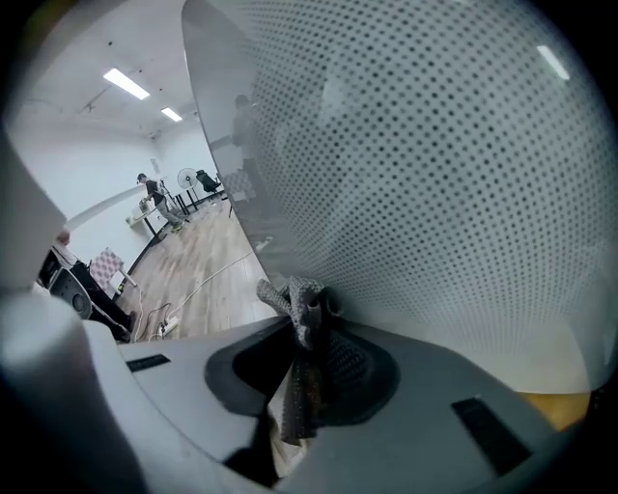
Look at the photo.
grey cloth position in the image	column 301, row 314
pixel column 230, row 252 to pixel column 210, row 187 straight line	3.62m
